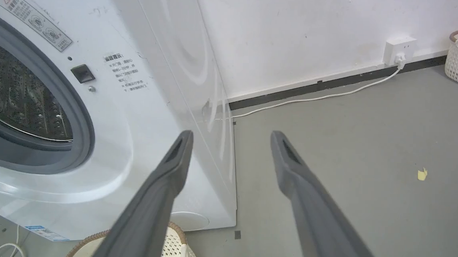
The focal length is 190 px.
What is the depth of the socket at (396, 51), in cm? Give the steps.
Actual span ≈ 11.3 cm
Opposite edges: (384, 53), (416, 48)
Apparent span = √((416 − 384)² + (53 − 48)²) = 32 px
Distance from the camera = focal length × actual span ÷ apparent span = 190 × 11.3 ÷ 32 = 67.1 cm
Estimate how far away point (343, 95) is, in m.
0.793
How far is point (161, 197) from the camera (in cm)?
7.0
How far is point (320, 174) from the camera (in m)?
0.572
